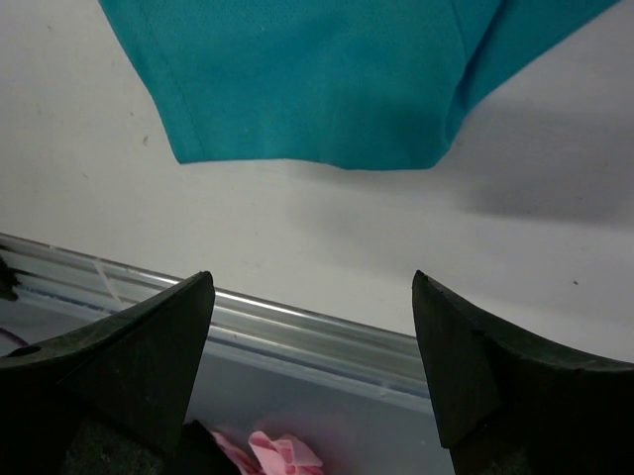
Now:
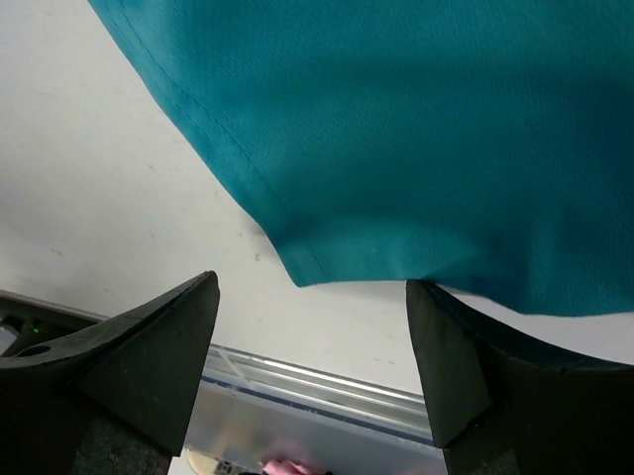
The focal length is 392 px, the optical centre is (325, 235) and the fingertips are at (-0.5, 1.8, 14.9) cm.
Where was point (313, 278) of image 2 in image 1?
[194, 156]
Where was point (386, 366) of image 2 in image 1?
[252, 270]
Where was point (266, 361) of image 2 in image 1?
[142, 273]
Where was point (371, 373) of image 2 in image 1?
[240, 280]
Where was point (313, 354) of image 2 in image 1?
[188, 259]
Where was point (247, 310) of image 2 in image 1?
[129, 206]
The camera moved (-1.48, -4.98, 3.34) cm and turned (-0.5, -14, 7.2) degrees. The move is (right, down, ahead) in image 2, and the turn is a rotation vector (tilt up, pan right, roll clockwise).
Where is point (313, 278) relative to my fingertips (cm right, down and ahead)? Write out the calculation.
In image 1: (194, 156)
Lens distortion: small
Corrected for the turn = (194, 156) rotated by (0.5, 14, -7.2) degrees = (285, 167)
Disparity in y = 167 - 278 = -111 px
Pixels from centre = 167 - 235 = -68 px
Depth = (focal length * move down - pixels from centre * move ahead) / disparity = (392 * (-4.98) - (-68) * 3.34) / (-111) = (-1952.16 - (-227.12)) / (-111) = -1725.04 / (-111) = 15.5 cm
Right of the camera = (x - centre x) * depth / focal length = (313 - 325) * 15.5 / 392 = -0.5 cm
Down from the camera = (y - centre y) * depth / focal length = (278 - 235) * 15.5 / 392 = 1.7 cm
Offset = (right, down, depth) - fingertips = (-0.5, 1.7, 15.5) - (-0.5, 1.8, 14.9) = (0.0, -0.1, 0.6) cm
Would closing now pinch that exact spot? yes
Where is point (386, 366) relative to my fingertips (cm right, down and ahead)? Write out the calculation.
In image 1: (252, 270)
Lens distortion: small
Corrected for the turn = (252, 270) rotated by (0.5, 14, -7.2) degrees = (353, 269)
Disparity in y = 269 - 366 = -97 px
Pixels from centre = 269 - 235 = 34 px
Depth = (focal length * move down - pixels from centre * move ahead) / disparity = (392 * (-4.98) - 34 * 3.34) / (-97) = (-1952.16 - 113.56) / (-97) = -2065.72 / (-97) = 21.3 cm
Right of the camera ≈ 3.4 cm
Down from the camera ≈ 7.2 cm
Offset = (right, down, depth) - fingertips = (3.4, 7.2, 21.3) - (-0.5, 1.8, 14.9) = (3.9, 5.4, 6.4) cm
Would closing now pinch that exact spot? no
